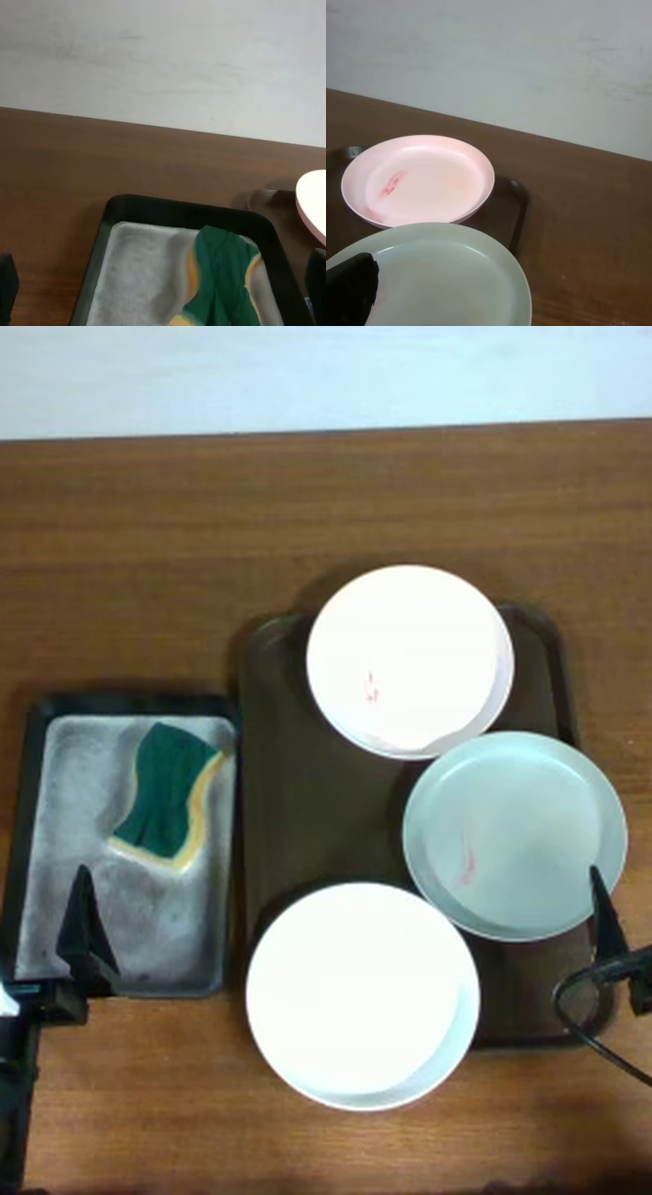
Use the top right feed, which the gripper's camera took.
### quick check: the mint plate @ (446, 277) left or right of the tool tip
left

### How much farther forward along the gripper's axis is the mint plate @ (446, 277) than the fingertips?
5.5 inches

